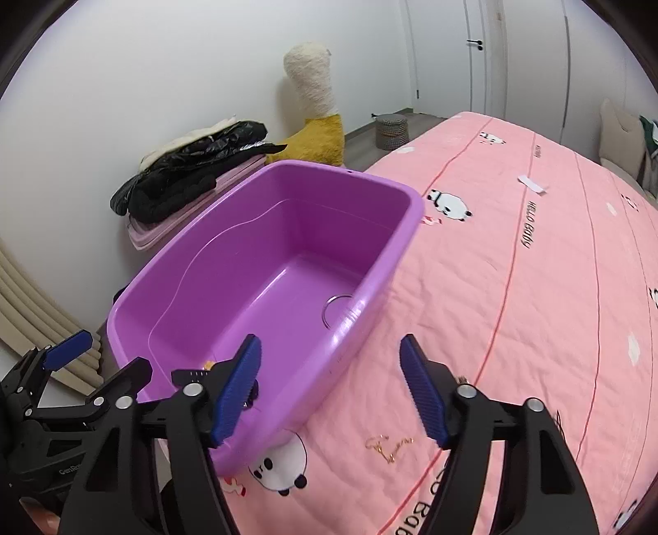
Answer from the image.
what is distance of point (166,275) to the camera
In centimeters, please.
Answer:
27.7 centimeters
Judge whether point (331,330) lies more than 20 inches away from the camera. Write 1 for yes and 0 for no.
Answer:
0
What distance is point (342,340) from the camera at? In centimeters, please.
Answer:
17.7 centimeters
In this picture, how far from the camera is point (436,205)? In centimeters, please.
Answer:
51.7 centimeters
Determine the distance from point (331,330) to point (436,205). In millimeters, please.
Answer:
461 millimeters
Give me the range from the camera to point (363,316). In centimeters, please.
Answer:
19.4 centimeters
